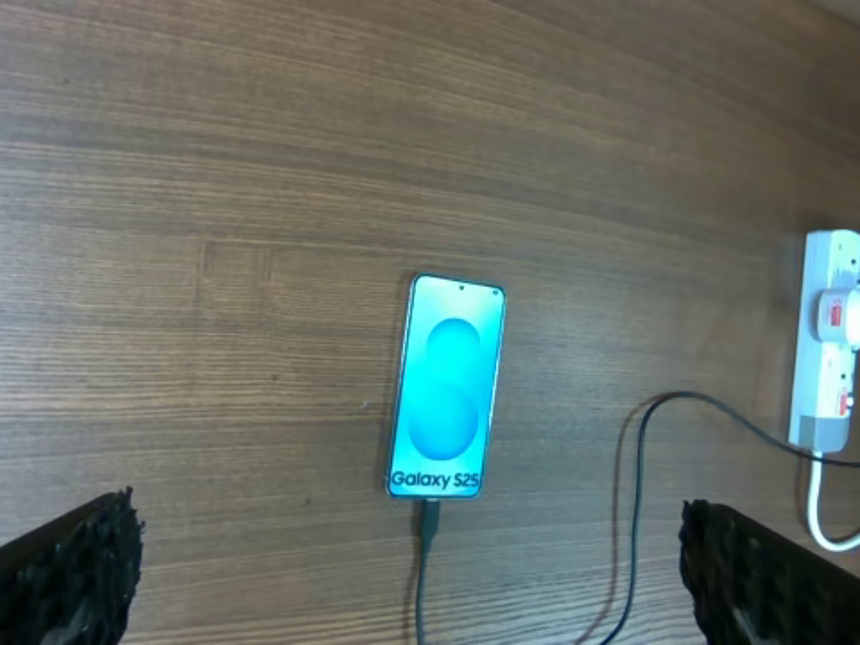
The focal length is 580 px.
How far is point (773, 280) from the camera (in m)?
0.53
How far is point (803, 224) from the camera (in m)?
0.55
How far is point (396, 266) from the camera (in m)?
0.38
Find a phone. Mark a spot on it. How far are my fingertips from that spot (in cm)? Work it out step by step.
Where the fingertips would meet: at (416, 529), depth ≈ 9.5 cm
Phone: at (454, 316), depth ≈ 38.8 cm
Forward = object depth - fingertip depth = 38.8 - 9.5 = 29.3 cm
Right of the fingertips ≈ 2.2 cm
Down from the fingertips ≈ -3.9 cm
Distance = √(forward² + right² + down²) = √(29.3² + 2.2² + (-3.9)²) = 29.6 cm
